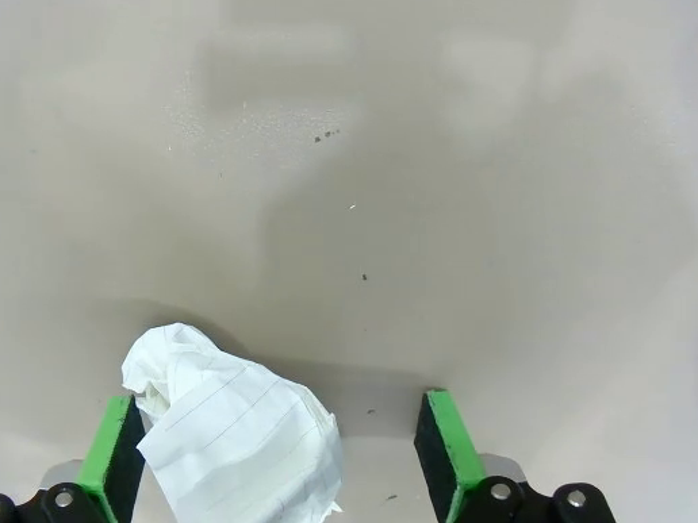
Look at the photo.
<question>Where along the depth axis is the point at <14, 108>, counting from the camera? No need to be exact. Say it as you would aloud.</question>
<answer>Ten centimetres.</answer>
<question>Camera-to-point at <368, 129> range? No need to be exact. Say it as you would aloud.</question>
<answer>Eleven centimetres.</answer>
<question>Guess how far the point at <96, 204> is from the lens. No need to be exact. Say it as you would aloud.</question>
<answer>Twelve centimetres.</answer>
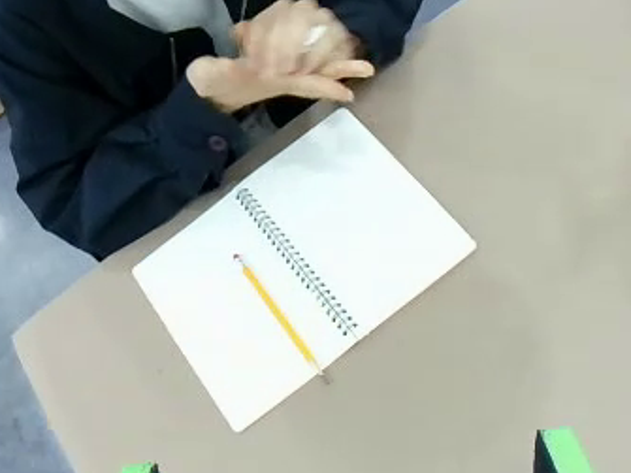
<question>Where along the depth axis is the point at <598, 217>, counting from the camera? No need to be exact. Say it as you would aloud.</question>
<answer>Sixty-one centimetres.</answer>
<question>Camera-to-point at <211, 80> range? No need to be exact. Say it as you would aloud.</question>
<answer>Fifty-nine centimetres.</answer>
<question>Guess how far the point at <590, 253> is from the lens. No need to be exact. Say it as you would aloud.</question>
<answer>Sixty centimetres.</answer>
